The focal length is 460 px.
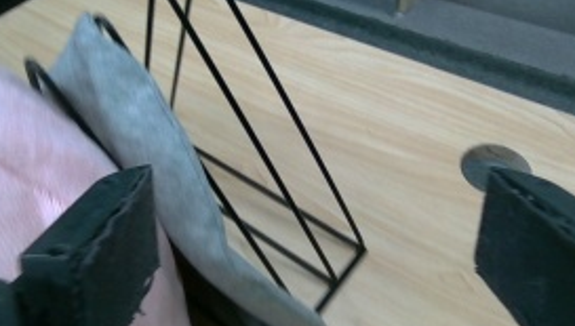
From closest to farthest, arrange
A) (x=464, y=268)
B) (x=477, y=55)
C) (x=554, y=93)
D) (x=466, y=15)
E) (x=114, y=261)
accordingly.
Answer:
(x=114, y=261) < (x=464, y=268) < (x=554, y=93) < (x=477, y=55) < (x=466, y=15)

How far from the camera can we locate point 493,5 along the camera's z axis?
1.469 metres

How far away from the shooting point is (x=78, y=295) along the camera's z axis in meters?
0.062

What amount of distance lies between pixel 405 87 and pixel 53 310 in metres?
0.375

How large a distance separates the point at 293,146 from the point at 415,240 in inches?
4.73

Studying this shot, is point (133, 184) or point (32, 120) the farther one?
point (32, 120)

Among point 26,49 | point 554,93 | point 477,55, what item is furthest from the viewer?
point 477,55

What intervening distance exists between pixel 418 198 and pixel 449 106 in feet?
0.330

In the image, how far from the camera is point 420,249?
0.302 meters

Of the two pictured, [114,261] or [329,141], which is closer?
[114,261]

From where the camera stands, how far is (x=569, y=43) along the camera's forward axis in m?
1.321

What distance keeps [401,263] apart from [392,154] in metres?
0.093

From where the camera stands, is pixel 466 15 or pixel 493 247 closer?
pixel 493 247

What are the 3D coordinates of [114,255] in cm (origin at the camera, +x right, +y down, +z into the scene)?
(-2.8, 1.5, 7.3)

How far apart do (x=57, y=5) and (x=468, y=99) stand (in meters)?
0.469

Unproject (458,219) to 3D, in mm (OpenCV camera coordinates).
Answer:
(116, 39, 314)

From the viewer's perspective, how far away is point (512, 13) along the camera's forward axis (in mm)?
1434

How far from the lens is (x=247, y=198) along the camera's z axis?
336 millimetres

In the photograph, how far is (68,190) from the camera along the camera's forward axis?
146 mm

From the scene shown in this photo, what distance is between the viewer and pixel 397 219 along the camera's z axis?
31.7 cm

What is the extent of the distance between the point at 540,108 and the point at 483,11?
1231mm

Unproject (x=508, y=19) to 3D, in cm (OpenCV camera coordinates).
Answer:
(67.9, -44.0, 141.5)

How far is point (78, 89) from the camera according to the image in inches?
6.34
